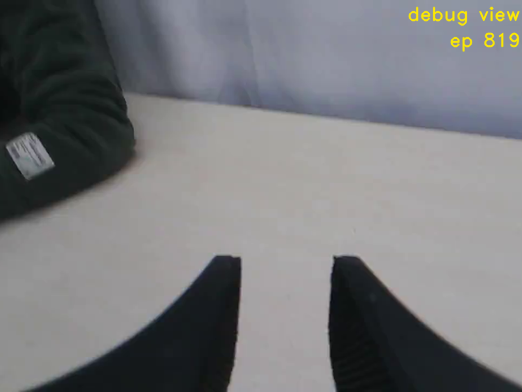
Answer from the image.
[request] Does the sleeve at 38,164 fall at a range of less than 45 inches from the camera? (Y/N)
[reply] Y.
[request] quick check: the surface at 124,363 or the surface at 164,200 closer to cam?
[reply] The surface at 124,363.
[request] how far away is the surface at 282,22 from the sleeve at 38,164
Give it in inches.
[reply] 14.9 inches.
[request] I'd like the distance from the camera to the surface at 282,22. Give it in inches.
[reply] 27.3 inches.
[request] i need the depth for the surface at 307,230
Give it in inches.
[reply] 20.9 inches.
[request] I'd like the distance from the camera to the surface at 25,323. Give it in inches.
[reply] 19.2 inches.
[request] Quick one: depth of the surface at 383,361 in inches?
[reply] 2.8 inches.
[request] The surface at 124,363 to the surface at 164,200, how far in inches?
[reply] 21.9 inches.
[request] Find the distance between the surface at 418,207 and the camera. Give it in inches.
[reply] 21.0 inches.
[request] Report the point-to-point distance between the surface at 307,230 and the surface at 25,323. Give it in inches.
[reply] 11.6 inches.
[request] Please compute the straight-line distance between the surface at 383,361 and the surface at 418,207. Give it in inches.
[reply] 19.2 inches.
